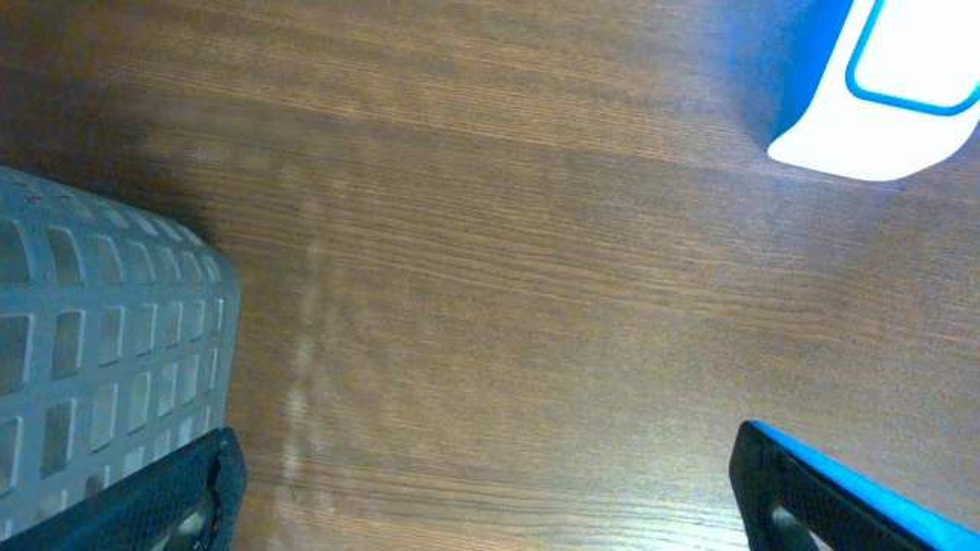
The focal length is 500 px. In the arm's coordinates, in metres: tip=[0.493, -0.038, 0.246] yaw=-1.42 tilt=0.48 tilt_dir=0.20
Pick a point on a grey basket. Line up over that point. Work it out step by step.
Grey basket: pixel (120, 293)
Going straight down, the gripper lands at: (501, 334)
Error right in the picture ≈ -0.160 m
Error up in the picture ≈ 0.028 m
Picture right, in the arm's axes = (cos(yaw), sin(yaw)) = (cos(-1.42), sin(-1.42)) = (0.150, -0.989)
Picture up, in the arm's axes = (-sin(yaw), cos(yaw)) = (0.989, 0.150)
Move = error right × picture right + error up × picture up = -0.160 × (0.150, -0.989) + 0.028 × (0.989, 0.150) = (0.004, 0.162) m
Goal = tip + move = (0.493, -0.038) + (0.004, 0.162) = (0.497, 0.124) m
Distance to move = √(0.004² + 0.162²) = 0.162 m
Lined up to begin with (within 0.02 m)? 0.162 ≥ 0.02, so no
